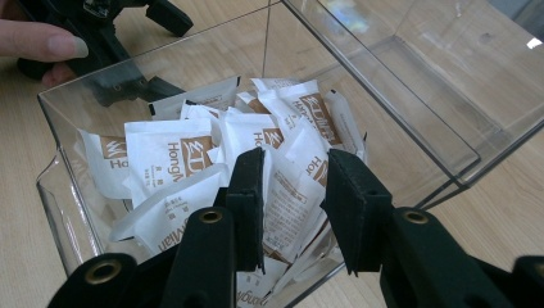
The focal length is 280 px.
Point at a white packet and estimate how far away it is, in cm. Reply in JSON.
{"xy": [168, 144], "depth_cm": 16.4}
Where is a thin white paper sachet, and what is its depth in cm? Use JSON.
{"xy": [155, 222], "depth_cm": 13.3}
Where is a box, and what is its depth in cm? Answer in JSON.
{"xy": [431, 64], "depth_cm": 30.7}
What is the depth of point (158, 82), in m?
0.193
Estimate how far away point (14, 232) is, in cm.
19.7
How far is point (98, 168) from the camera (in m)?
0.152
